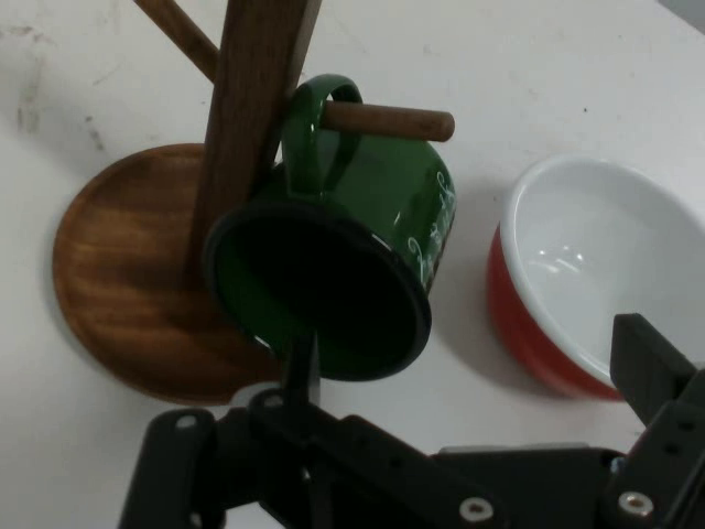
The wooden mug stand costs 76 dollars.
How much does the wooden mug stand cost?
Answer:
The wooden mug stand costs 76 dollars.
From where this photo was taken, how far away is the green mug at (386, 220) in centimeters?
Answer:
23.4 cm
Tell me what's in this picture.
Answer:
A mug hangs by its handle from a wooden stand on a white surface, with a red and white bowl to the right and a black gripper at the bottom.
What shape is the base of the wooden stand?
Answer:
The base of the stand is round and flat.
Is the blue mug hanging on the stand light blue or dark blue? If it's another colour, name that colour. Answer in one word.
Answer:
Green
